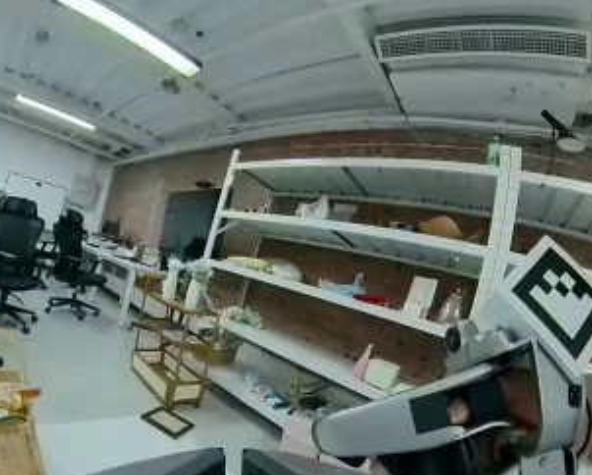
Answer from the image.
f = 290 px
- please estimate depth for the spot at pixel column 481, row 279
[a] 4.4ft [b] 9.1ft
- a
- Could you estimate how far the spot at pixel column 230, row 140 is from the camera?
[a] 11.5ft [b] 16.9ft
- a
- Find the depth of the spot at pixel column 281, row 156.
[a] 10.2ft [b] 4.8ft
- a
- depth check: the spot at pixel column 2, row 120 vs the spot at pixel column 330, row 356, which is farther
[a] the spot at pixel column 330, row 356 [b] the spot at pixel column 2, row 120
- b
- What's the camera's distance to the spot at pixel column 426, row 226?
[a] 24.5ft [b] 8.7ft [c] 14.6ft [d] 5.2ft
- d
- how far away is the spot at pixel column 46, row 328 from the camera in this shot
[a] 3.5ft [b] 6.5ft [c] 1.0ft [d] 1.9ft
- b
